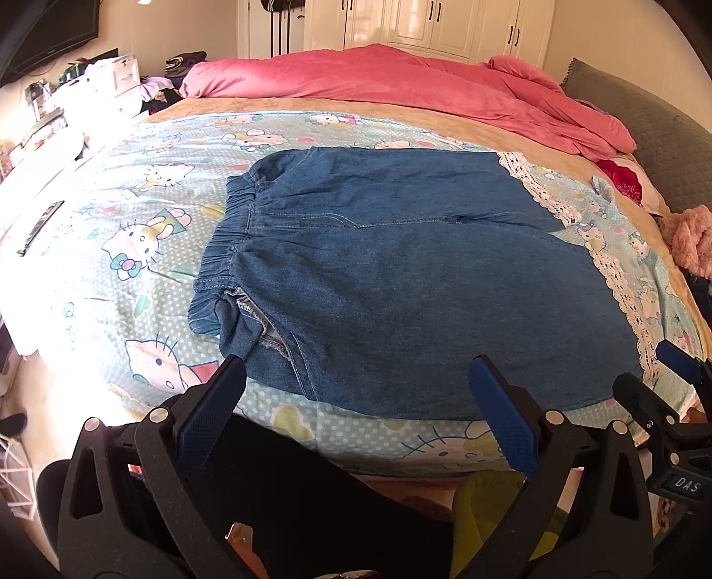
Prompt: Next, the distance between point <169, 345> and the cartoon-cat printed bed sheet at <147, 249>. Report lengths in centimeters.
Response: Around 12.2 centimeters.

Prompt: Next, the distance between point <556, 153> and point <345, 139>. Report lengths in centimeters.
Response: Around 75.2 centimeters.

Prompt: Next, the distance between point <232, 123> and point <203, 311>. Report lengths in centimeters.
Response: Around 50.3 centimeters.

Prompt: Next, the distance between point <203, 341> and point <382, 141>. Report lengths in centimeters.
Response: Around 41.8 centimeters.

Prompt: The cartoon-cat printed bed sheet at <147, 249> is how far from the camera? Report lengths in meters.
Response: I'd estimate 0.227 meters.

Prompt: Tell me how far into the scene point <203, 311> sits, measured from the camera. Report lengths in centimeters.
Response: Close to 17.5 centimeters.

